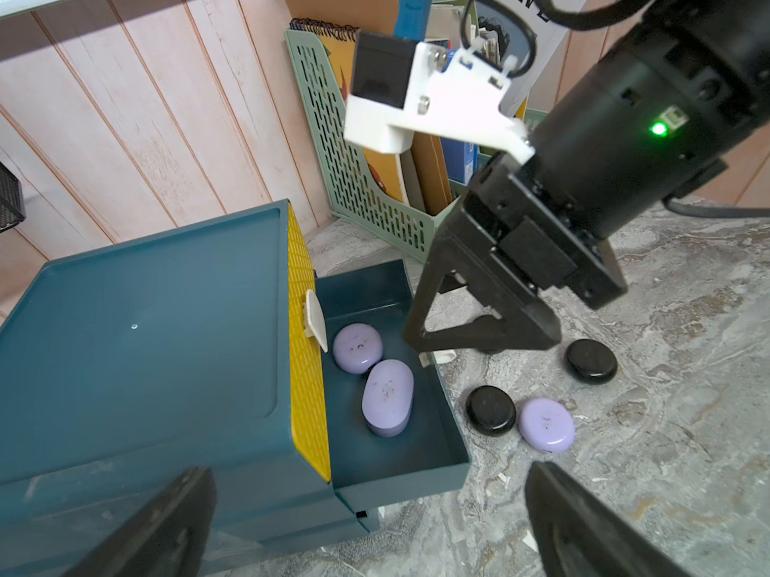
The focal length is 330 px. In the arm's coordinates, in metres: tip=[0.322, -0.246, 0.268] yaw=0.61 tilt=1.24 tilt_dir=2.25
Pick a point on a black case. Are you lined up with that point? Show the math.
Black case: pixel (491, 410)
Spot straight below the gripper: (387, 505)
Offset right in the image ≈ 0.078 m
Offset up in the image ≈ 0.117 m
Image right, in the arm's axes = (cos(yaw), sin(yaw)) = (cos(0.61), sin(0.61)) = (0.820, 0.573)
Image up, in the arm's axes = (-sin(yaw), cos(yaw)) = (-0.573, 0.820)
Move = offset right · image right + offset up · image up = 0.078 · (0.820, 0.573) + 0.117 · (-0.573, 0.820) = (-0.003, 0.141) m
Target = tip + move = (0.322, -0.246) + (-0.003, 0.141) = (0.319, -0.105) m
Distance to move = √((-0.003)² + 0.141²) = 0.141 m
Lined up (within 0.02 m)? 0.141 ≥ 0.02, so no
